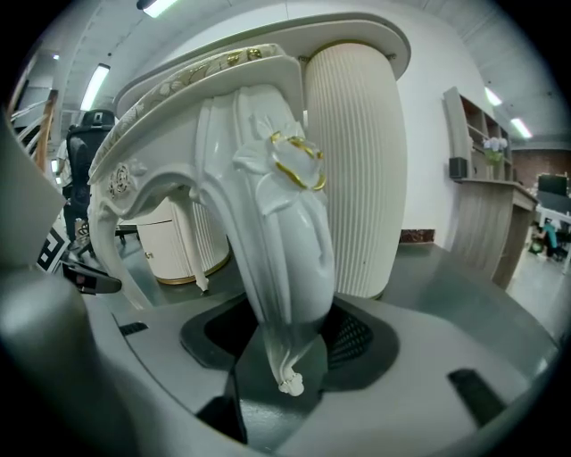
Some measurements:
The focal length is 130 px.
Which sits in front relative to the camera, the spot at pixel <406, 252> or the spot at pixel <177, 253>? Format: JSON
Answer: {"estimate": "spot at pixel <177, 253>"}
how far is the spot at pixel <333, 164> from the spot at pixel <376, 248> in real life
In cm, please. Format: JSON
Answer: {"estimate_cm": 16.5}
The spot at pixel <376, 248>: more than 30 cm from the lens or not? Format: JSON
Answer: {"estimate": false}
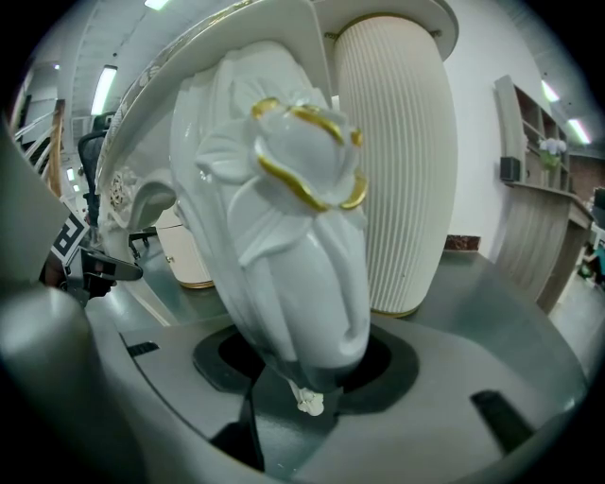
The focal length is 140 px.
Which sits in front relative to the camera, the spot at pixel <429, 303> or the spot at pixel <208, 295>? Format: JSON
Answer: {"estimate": "spot at pixel <429, 303>"}
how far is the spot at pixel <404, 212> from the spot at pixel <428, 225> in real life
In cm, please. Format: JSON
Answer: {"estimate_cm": 3.7}
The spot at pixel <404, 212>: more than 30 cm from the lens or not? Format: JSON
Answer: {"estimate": false}
